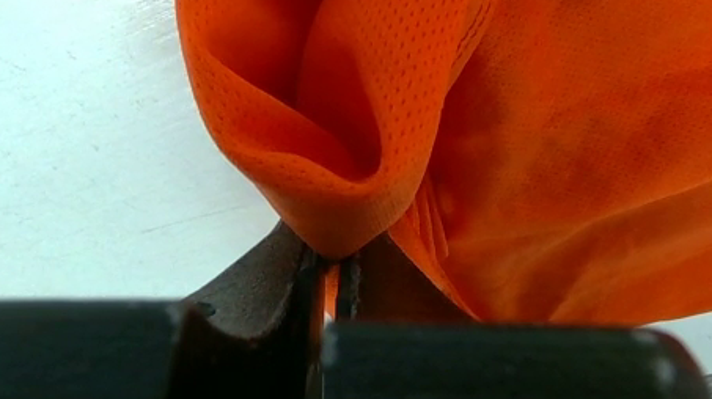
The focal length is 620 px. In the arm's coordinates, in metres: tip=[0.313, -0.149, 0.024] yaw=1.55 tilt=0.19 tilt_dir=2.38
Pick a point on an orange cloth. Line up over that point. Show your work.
Orange cloth: at (528, 14)
Where the gripper would land: (337, 158)
Error right in the picture ≈ 0.042 m
Error up in the picture ≈ 0.044 m
Picture right, in the arm's axes = (cos(yaw), sin(yaw)) = (cos(1.55), sin(1.55)) = (0.021, 1.000)
Picture up, in the arm's axes = (-sin(yaw), cos(yaw)) = (-1.000, 0.021)
Move = error right * picture right + error up * picture up = 0.042 * (0.021, 1.000) + 0.044 * (-1.000, 0.021) = (-0.043, 0.043) m
Goal = tip + move = (0.313, -0.149) + (-0.043, 0.043) = (0.270, -0.106) m
Length of the move = sqrt((-0.043)^2 + 0.043^2) = 0.061 m
Already lined up (within 0.02 m)? 0.061 >= 0.02, so no
